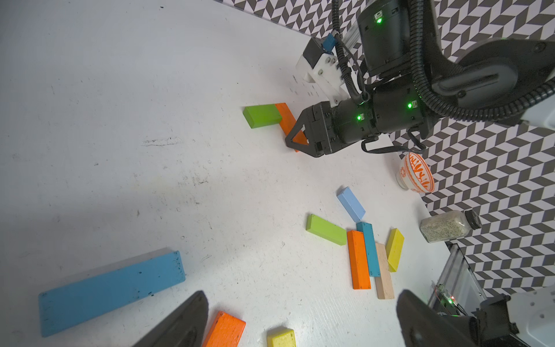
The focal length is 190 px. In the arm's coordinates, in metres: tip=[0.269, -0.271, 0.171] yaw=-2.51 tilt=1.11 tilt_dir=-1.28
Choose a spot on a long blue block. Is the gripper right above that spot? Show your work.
Long blue block: pixel (110, 289)
Where the gripper would land: (216, 301)
Error right in the image ≈ -0.088 m
Error up in the image ≈ 0.006 m
Image right, in the arm's axes = (cos(yaw), sin(yaw)) = (cos(-2.51), sin(-2.51)) = (-0.807, -0.590)
Image up, in the arm's axes = (-sin(yaw), cos(yaw)) = (0.590, -0.807)
Move = error right × image right + error up × image up = -0.088 × (-0.807, -0.590) + 0.006 × (0.590, -0.807) = (0.075, 0.047) m
Target = tip + move = (0.269, -0.271) + (0.075, 0.047) = (0.344, -0.224) m
Distance to move = √(0.075² + 0.047²) = 0.089 m
Lined up (within 0.02 m)? 0.089 ≥ 0.02, so no
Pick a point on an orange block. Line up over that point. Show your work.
Orange block: pixel (285, 117)
Where the gripper would land: (216, 301)
Error right in the image ≈ 0.064 m
Error up in the image ≈ 0.275 m
Image right, in the arm's axes = (cos(yaw), sin(yaw)) = (cos(-2.51), sin(-2.51)) = (-0.807, -0.590)
Image up, in the arm's axes = (-sin(yaw), cos(yaw)) = (0.590, -0.807)
Move = error right × image right + error up × image up = 0.064 × (-0.807, -0.590) + 0.275 × (0.590, -0.807) = (0.111, -0.260) m
Target = tip + move = (0.269, -0.271) + (0.111, -0.260) = (0.380, -0.531) m
Distance to move = √(0.111² + (-0.260)²) = 0.283 m
Lined up before the move (within 0.02 m)? 0.283 ≥ 0.02, so no
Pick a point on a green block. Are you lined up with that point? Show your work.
Green block: pixel (260, 116)
Where the gripper would land: (216, 301)
Error right in the image ≈ 0.018 m
Error up in the image ≈ 0.251 m
Image right, in the arm's axes = (cos(yaw), sin(yaw)) = (cos(-2.51), sin(-2.51)) = (-0.807, -0.590)
Image up, in the arm's axes = (-sin(yaw), cos(yaw)) = (0.590, -0.807)
Move = error right × image right + error up × image up = 0.018 × (-0.807, -0.590) + 0.251 × (0.590, -0.807) = (0.134, -0.213) m
Target = tip + move = (0.269, -0.271) + (0.134, -0.213) = (0.403, -0.484) m
Distance to move = √(0.134² + (-0.213)²) = 0.252 m
Lined up (within 0.02 m)? 0.252 ≥ 0.02, so no
